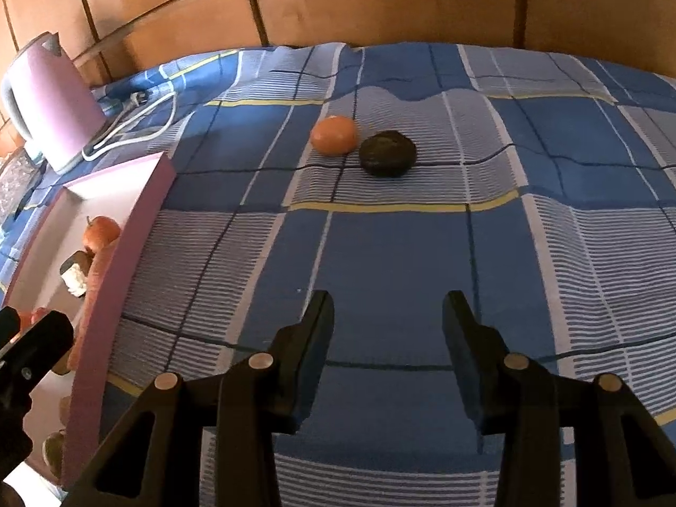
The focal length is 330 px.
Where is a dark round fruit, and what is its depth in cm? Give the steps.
Position in the image: (387, 154)
Opposite edges: (358, 153), (416, 153)
Span in the image = 416 - 358 = 58 px
Real span ≈ 4.3 cm
Depth = focal length · real span / span in the image = 330 · 4.3 / 58 = 24.5 cm
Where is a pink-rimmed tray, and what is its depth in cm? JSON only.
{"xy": [127, 192], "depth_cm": 25.8}
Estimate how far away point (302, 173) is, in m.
0.255
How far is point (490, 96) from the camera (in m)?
0.303
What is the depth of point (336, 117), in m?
0.257
